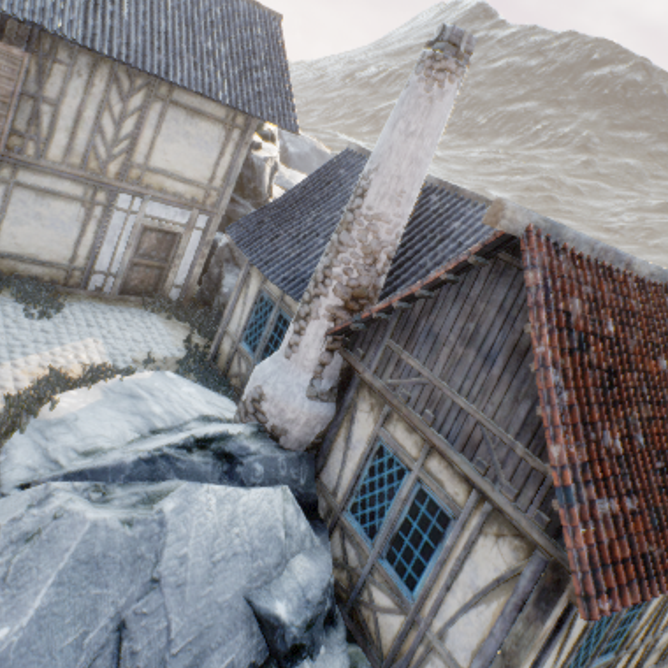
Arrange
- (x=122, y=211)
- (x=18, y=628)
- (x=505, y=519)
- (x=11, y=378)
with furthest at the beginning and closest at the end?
(x=122, y=211)
(x=11, y=378)
(x=505, y=519)
(x=18, y=628)

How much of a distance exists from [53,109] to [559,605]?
12.7 metres

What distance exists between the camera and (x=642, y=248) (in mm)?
56838

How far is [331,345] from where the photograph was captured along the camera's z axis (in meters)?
8.78

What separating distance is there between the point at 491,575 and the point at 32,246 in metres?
11.9

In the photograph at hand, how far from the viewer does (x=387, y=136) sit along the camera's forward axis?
801 cm

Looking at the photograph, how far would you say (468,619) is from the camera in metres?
7.01

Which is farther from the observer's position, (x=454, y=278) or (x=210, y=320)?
(x=210, y=320)

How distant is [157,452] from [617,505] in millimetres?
5368

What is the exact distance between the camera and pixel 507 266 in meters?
6.75

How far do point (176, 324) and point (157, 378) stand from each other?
12.3 feet

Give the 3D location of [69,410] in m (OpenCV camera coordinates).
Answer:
(-4.39, 1.20, 9.49)

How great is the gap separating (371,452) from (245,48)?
11.5m

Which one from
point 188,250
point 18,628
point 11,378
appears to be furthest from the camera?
point 188,250

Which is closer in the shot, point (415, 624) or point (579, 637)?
point (579, 637)

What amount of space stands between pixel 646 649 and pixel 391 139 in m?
8.55

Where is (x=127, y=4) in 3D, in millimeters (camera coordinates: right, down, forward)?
(-4866, -7766, 12114)

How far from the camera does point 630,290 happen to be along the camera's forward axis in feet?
25.6

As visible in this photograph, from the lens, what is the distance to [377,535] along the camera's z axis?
819 cm

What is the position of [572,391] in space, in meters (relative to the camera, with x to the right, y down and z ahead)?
(2.55, 0.56, 6.27)

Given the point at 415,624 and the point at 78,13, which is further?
the point at 78,13

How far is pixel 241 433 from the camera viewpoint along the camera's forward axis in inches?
335

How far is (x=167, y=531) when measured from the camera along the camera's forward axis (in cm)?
655
